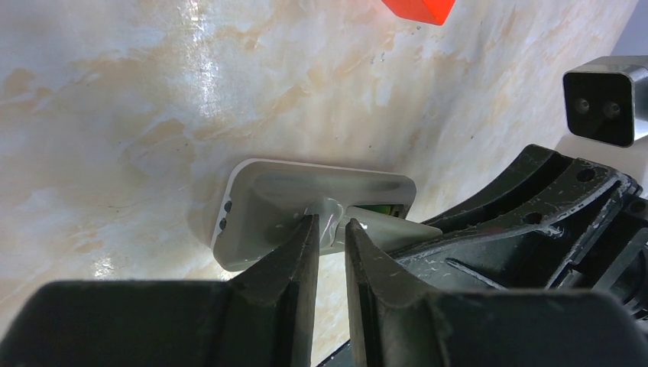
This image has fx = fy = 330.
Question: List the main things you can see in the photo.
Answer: Grey case-like object, black gripper, red-orange object, mottled surface

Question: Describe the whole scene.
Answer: A black gripper reaches over a pale, marbled surface from the bottom of the view. Near its fingertips is a grey, rounded rectangular object with a bit of green showing in an opening. Black mechanical parts are on the right, and part of a bright red-orange object shows at the top.

Question: Which is at a greater distance from the camera, the point at (x=401, y=229) or the spot at (x=170, y=168)? Tell me briefly.
Answer: The point at (x=401, y=229) is farther.

Question: Distance of the spot at (x=337, y=116) from camera < 4.7 in? (Y/N)
Answer: N.

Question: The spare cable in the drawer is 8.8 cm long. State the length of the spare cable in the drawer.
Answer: 8.8 cm

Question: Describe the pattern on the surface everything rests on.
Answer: Marble-like, with tan blotches

